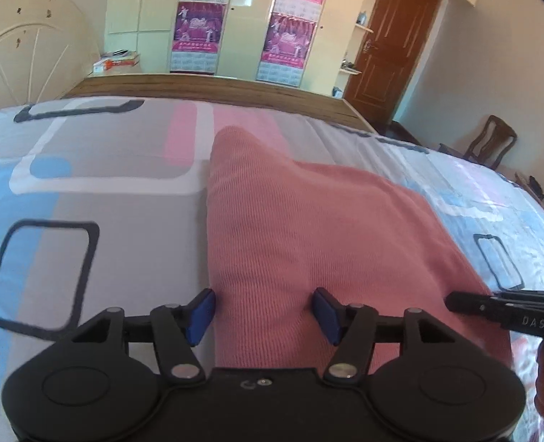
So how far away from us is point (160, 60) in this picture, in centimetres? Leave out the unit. 173.4
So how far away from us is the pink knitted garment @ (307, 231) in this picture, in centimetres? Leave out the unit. 17.7
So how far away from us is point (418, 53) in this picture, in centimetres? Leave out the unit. 236.0
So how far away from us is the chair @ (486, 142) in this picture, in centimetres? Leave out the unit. 173.8
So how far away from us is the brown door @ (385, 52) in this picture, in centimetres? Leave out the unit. 234.5
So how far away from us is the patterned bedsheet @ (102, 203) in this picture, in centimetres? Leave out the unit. 19.8
